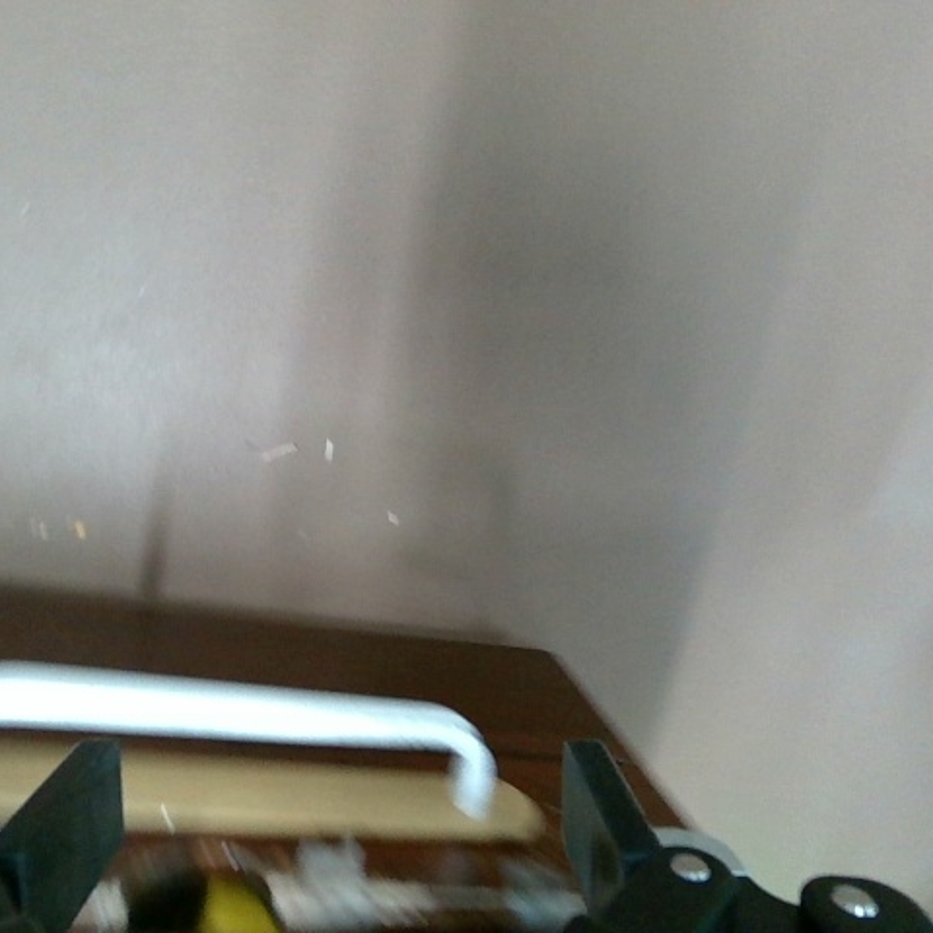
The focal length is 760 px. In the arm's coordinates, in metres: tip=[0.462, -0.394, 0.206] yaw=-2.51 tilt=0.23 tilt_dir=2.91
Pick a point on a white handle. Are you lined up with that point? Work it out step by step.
White handle: pixel (6, 694)
Spot straight below the gripper: (304, 493)
Gap right in the picture ≈ -0.090 m
Gap up in the picture ≈ -0.009 m
Picture right, in the arm's axes = (cos(yaw), sin(yaw)) = (cos(-2.51), sin(-2.51)) = (-0.807, -0.590)
Picture up, in the arm's axes = (-sin(yaw), cos(yaw)) = (0.590, -0.807)
Move = gap right * picture right + gap up * picture up = -0.090 * (-0.807, -0.590) + (-0.009) * (0.590, -0.807) = (0.067, 0.060) m
New position = tip + move = (0.462, -0.394) + (0.067, 0.060) = (0.529, -0.334) m
Distance to move = sqrt(0.067^2 + 0.060^2) = 0.090 m
Lined up (within 0.02 m)? 0.090 >= 0.02, so no
